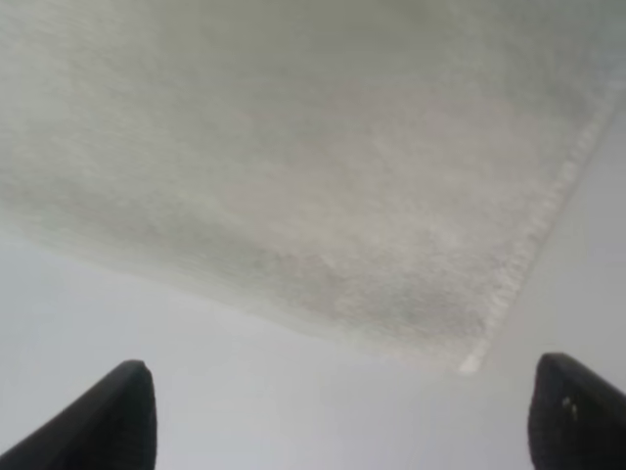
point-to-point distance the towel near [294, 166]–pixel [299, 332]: 5.5 centimetres
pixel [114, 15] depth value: 17.5 centimetres
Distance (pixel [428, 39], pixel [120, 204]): 10.7 centimetres
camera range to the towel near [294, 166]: 18.2 centimetres
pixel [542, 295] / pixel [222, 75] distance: 12.3 centimetres
